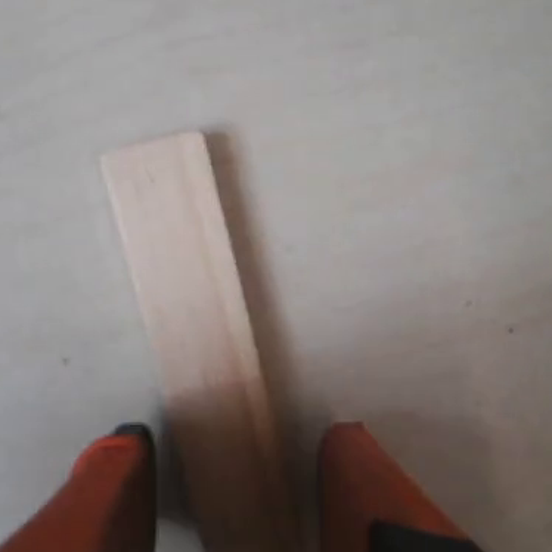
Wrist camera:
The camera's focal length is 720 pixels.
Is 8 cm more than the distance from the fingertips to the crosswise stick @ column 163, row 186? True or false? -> true
